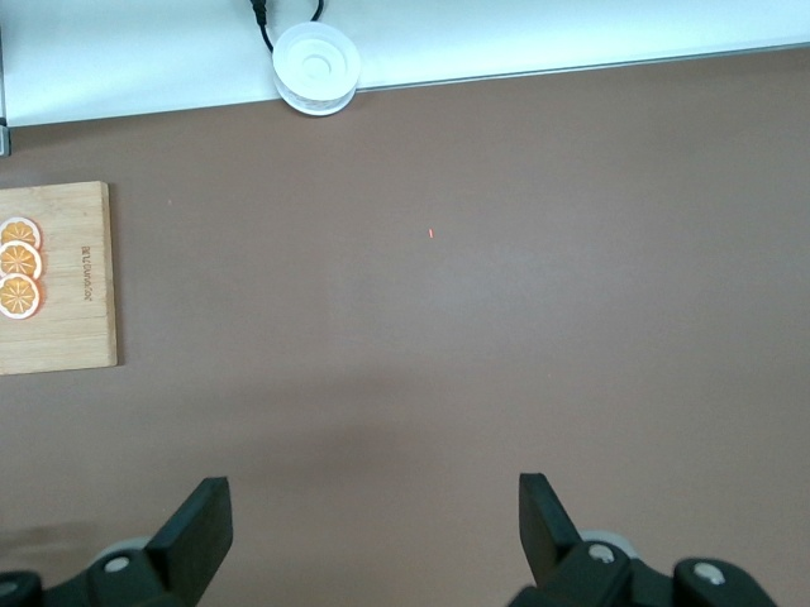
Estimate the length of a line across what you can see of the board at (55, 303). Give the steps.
True span: about 23.4 cm
Opposite edges: (50, 186), (58, 370)
Span in the image = sqrt((58 - 50)^2 + (370 - 186)^2) = 184 px
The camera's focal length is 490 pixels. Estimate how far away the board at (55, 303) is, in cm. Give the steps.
Depth = focal length * true span / span in the image = 490 * 23.4 / 184 = 62.3 cm
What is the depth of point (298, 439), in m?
0.614
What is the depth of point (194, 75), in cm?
63.5
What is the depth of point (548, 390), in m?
0.607
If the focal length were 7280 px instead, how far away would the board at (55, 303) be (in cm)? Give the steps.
Depth = focal length * true span / span in the image = 7280 * 23.4 / 184 = 925.8 cm
